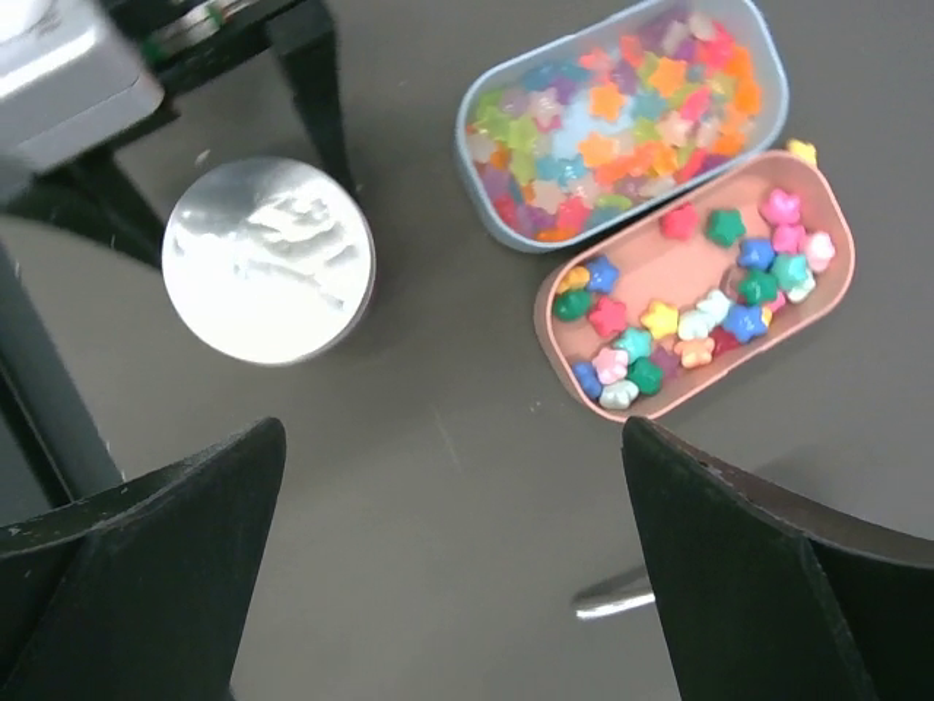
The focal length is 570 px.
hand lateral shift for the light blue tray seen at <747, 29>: right 0.166 metres
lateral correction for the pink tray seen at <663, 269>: right 0.127 metres
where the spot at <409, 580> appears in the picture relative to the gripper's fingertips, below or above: below
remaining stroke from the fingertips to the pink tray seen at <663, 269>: 0.190 metres
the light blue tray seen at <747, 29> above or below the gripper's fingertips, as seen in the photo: above
